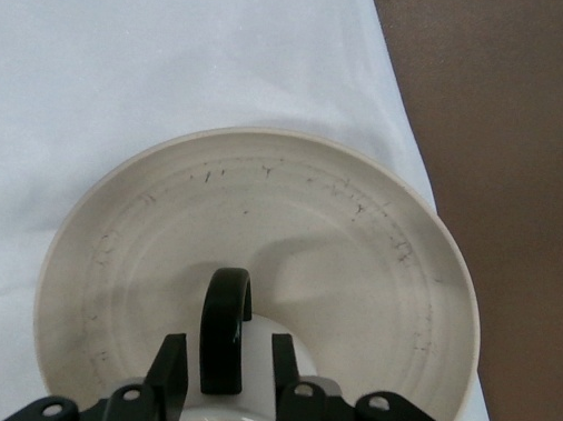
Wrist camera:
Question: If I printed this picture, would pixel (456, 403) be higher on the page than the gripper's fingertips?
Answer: nope

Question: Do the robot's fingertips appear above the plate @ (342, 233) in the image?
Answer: nope

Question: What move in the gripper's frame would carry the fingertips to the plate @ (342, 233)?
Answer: right: 5.7 centimeters, then up: 3.5 centimeters, then forward: 6.8 centimeters

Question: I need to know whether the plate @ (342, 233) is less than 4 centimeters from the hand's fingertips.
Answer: nope

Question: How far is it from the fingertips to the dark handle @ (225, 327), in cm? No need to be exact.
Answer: 1 centimeter

